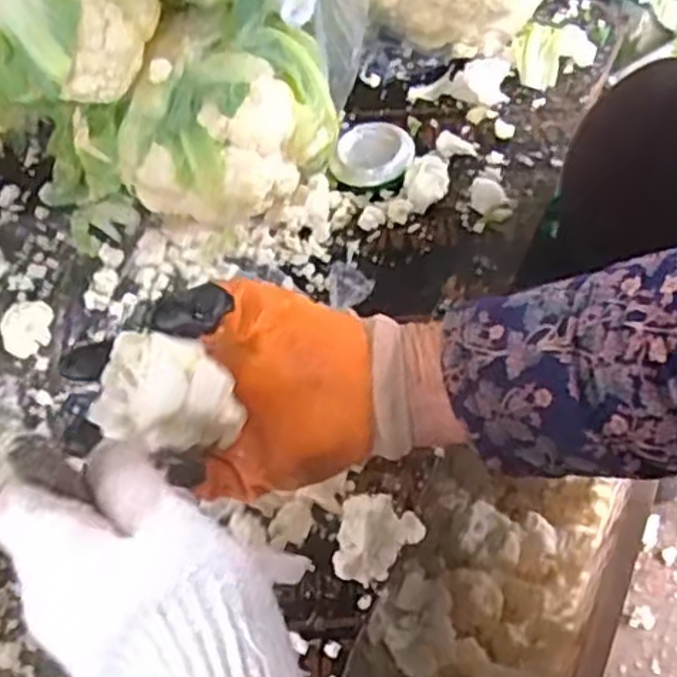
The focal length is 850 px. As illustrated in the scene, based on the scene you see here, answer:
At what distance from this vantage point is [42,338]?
56.4 cm

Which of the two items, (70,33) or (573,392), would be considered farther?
(70,33)

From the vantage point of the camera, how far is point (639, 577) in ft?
2.646

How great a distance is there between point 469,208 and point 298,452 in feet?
0.887

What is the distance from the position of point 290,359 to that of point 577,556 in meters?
0.372

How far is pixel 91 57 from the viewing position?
0.476m

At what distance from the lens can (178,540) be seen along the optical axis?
31.0 cm

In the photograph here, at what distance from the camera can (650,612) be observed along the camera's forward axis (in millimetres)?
784

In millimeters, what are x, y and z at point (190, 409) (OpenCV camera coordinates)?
(-67, 33, 395)

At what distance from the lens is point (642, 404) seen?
35.2cm

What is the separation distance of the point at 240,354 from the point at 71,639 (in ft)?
0.478

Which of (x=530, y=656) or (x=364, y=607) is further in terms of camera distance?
(x=530, y=656)

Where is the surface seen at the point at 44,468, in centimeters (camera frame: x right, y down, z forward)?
(-11.6, 5.2, 34.7)

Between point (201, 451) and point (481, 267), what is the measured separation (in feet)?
0.829

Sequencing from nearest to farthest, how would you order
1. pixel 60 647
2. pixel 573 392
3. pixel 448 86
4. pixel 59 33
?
pixel 60 647
pixel 573 392
pixel 59 33
pixel 448 86

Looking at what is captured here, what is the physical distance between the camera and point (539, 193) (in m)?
0.618

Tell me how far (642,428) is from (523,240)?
0.268m

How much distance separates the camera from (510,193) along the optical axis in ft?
2.019

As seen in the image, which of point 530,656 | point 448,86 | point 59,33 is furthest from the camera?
point 448,86

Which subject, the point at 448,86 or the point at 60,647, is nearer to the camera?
the point at 60,647

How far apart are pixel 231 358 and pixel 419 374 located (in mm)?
90

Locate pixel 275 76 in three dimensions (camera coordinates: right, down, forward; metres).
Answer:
(-0.036, -0.153, 0.502)

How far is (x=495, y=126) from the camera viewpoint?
2.144ft
